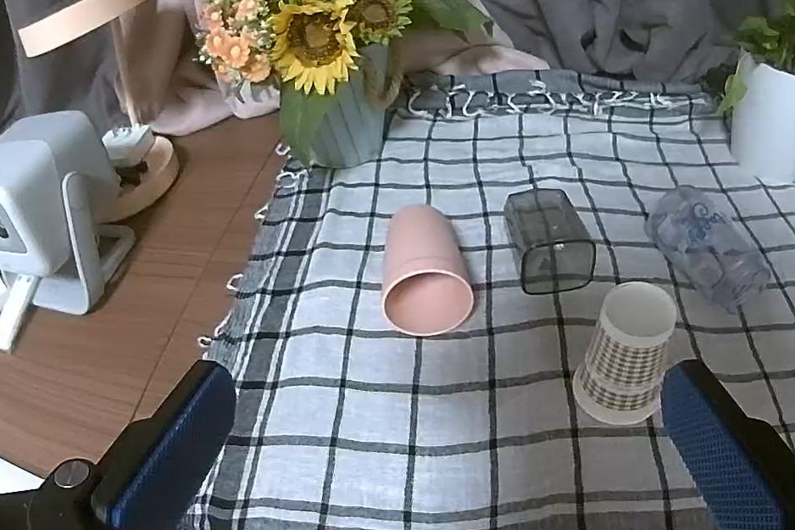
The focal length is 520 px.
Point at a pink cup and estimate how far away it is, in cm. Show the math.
Position in the image: (427, 292)
Edges: (402, 208), (437, 334)
Span in the image = sqrt((437 - 402)^2 + (334 - 208)^2) = 131 px
True span ≈ 11.5 cm
Depth = focal length * true span / span in the image = 520 * 11.5 / 131 = 45.6 cm
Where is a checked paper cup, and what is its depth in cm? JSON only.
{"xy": [615, 384], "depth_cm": 33.3}
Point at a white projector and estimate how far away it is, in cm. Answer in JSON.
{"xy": [27, 201], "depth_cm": 36.5}
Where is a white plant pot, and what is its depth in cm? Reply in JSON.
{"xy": [781, 116], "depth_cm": 50.6}
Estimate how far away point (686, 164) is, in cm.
60.7
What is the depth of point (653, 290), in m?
0.335
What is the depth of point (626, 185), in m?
0.578
